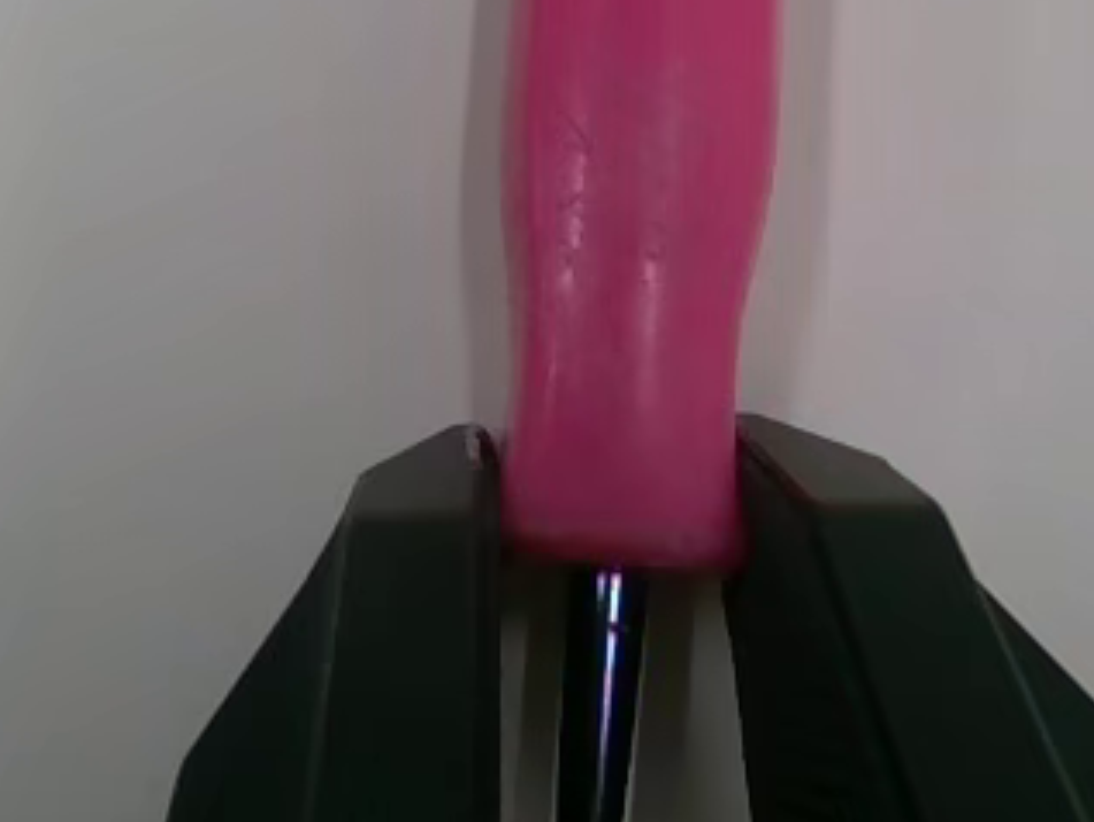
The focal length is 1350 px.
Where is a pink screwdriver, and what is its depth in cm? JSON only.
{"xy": [650, 22], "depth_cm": 9.1}
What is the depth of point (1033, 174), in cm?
10.7
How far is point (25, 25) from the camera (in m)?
0.114
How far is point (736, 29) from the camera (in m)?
0.093
